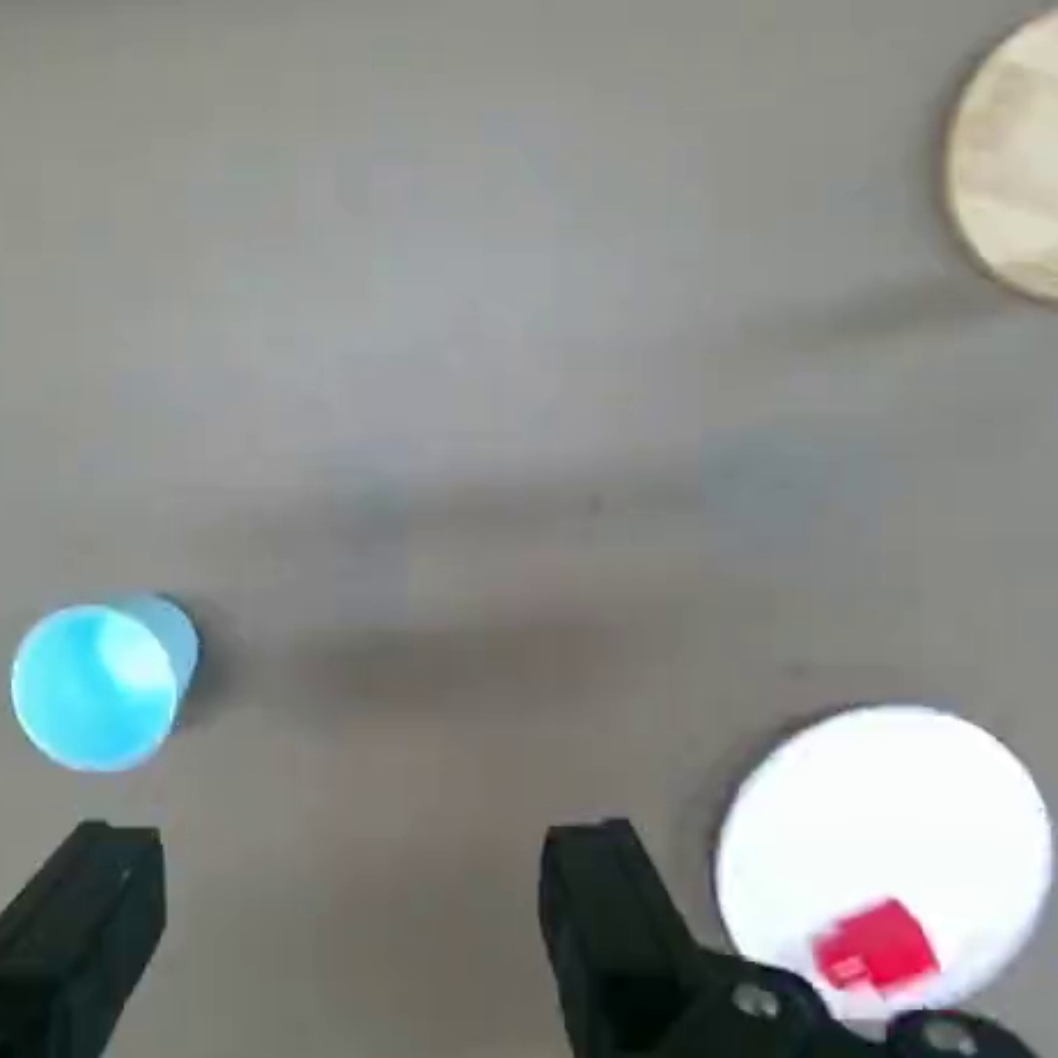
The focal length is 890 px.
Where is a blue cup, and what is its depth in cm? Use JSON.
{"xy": [99, 675], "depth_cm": 47.0}
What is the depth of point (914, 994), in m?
0.50
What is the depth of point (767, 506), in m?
0.47
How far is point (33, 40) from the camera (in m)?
0.44
